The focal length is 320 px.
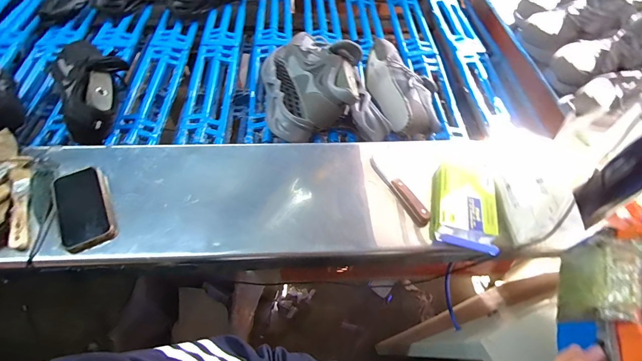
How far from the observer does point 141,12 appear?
0.95 m

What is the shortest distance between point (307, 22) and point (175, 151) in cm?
60.7

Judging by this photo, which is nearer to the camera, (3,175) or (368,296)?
(3,175)

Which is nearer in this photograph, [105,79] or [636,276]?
[636,276]

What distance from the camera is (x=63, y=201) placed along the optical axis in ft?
1.73

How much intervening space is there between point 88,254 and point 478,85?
93.0 cm

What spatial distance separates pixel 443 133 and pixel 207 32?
27.28 inches

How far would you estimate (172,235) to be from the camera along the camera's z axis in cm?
51.9

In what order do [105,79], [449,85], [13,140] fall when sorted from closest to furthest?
[13,140], [105,79], [449,85]

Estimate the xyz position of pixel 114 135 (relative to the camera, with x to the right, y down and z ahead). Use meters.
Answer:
(-0.425, -0.093, 0.667)

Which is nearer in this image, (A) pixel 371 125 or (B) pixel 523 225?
(B) pixel 523 225

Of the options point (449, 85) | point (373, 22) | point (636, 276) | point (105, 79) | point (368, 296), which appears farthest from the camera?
point (368, 296)

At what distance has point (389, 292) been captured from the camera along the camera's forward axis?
3.798 feet

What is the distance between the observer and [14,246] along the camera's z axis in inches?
18.62

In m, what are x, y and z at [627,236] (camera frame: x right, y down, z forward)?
(0.364, 0.067, 0.384)

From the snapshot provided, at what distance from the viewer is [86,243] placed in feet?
1.60

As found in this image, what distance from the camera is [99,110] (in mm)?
617

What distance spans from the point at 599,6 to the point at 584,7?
2.6 cm

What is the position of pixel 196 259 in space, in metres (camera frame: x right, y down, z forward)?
(-0.196, 0.125, 0.509)

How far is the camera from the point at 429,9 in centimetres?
106.3

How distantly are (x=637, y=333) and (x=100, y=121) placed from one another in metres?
0.85

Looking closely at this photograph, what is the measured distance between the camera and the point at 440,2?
3.481 ft

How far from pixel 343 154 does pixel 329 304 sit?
2.520 feet
